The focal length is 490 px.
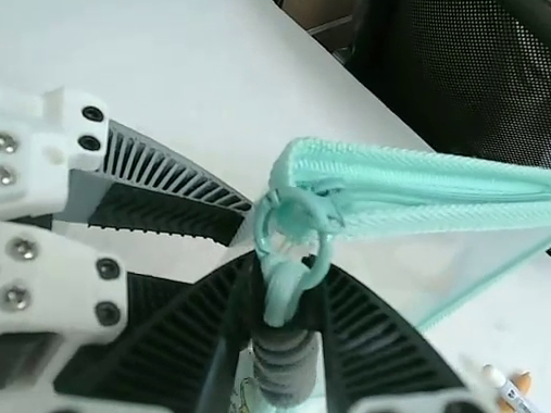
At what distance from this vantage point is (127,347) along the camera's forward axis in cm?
9.3

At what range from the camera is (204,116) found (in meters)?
0.390

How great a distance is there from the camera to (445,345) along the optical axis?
36.7 cm

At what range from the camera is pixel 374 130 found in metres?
0.460

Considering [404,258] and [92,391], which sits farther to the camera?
[404,258]

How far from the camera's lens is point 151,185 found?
0.174 meters

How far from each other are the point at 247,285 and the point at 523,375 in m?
0.347

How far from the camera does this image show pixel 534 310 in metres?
0.421

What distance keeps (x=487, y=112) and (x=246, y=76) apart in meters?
0.280

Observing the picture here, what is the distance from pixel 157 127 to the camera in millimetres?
367

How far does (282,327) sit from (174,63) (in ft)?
1.076

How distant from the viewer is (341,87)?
473mm

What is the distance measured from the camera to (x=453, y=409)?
0.252 feet

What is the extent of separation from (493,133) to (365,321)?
1.655 feet

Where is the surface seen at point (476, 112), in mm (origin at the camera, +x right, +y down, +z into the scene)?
(227, -106, 540)

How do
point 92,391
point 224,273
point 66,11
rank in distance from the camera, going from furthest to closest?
point 66,11 → point 224,273 → point 92,391

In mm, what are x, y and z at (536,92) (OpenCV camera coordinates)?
(261, -114, 474)

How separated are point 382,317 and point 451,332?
305mm

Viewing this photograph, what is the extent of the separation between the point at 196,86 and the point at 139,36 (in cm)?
6.4

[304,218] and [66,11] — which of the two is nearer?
[304,218]

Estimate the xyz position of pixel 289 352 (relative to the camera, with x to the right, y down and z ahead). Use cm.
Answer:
(0.4, 3.8, 12.9)

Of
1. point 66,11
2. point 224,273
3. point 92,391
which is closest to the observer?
point 92,391

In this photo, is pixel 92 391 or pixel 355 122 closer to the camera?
pixel 92 391
